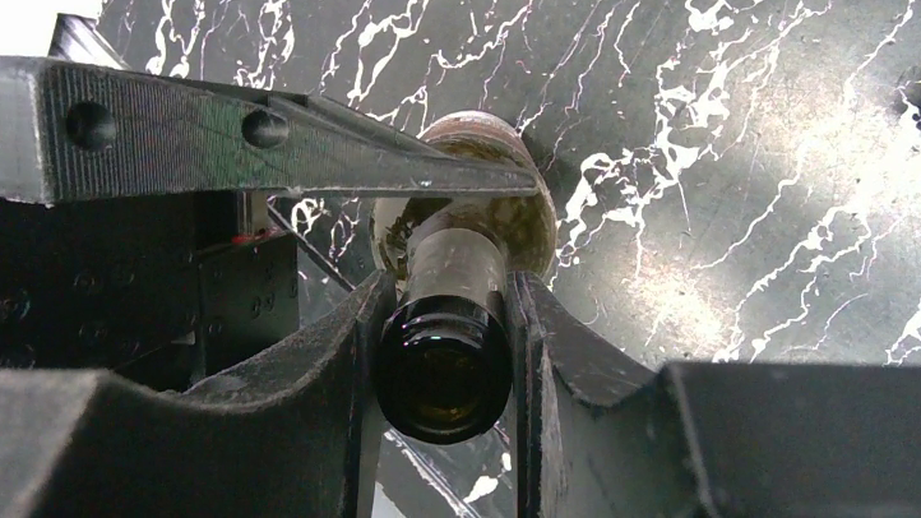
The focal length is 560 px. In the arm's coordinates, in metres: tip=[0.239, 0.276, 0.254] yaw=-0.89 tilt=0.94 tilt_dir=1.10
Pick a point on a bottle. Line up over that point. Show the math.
Bottle: at (442, 352)
Spot straight below the gripper: (454, 282)
Error right in the image ≈ 0.016 m (measured parallel to the ground, though from here the point appears left of the landing spot)
Error up in the image ≈ -0.009 m
Image right, in the arm's axes = (cos(yaw), sin(yaw)) = (cos(-0.89), sin(-0.89)) = (0.629, -0.777)
Image up, in the arm's axes = (-sin(yaw), cos(yaw)) = (0.777, 0.629)
Move = error right × image right + error up × image up = 0.016 × (0.629, -0.777) + (-0.009) × (0.777, 0.629) = (0.003, -0.018) m
New position = tip + move = (0.239, 0.276) + (0.003, -0.018) = (0.242, 0.258) m
Length of the move = √(0.003² + (-0.018)²) = 0.018 m
Already lined up (within 0.02 m)? 0.018 < 0.02, so yes
